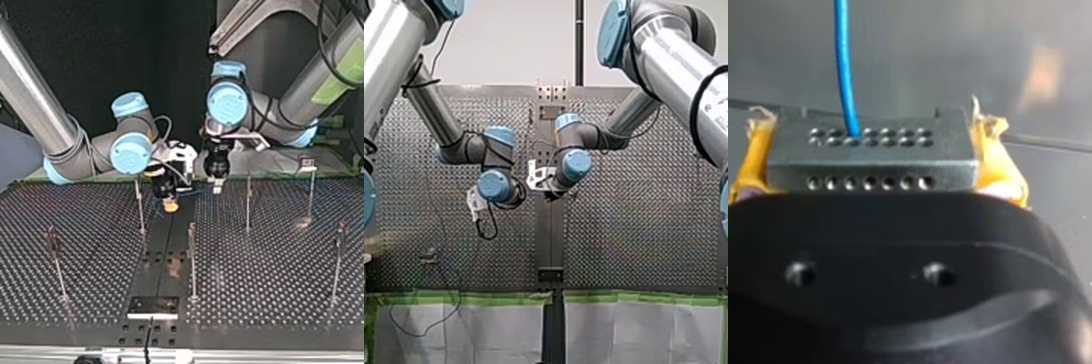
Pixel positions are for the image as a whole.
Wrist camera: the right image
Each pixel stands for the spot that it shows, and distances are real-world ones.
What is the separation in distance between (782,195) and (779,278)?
0.066 ft

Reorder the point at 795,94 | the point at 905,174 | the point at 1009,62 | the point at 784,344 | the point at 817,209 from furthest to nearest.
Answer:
the point at 795,94
the point at 1009,62
the point at 905,174
the point at 817,209
the point at 784,344

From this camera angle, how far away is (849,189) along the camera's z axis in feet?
0.40

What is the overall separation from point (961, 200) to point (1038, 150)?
0.455 ft

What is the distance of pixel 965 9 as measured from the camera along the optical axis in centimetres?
21.0

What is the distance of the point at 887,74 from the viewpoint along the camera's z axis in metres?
0.23

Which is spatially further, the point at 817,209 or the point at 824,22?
the point at 824,22

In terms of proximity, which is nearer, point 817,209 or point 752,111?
point 817,209

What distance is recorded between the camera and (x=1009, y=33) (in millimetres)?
209

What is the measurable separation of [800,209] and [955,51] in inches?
5.73

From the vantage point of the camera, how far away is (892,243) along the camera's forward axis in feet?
0.26

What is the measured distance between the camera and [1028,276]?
77 mm

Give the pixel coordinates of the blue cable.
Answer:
(840, 44)

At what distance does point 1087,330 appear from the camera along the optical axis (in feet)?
0.26

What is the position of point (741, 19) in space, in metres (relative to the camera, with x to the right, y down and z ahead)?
(-0.074, -0.072, 0.233)

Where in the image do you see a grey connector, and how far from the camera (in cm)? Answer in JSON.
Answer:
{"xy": [874, 159], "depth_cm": 11.9}

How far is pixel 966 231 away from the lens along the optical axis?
0.274 feet

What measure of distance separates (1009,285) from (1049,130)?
0.15m

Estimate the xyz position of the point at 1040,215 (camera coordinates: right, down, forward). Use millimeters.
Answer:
(54, 14, 231)
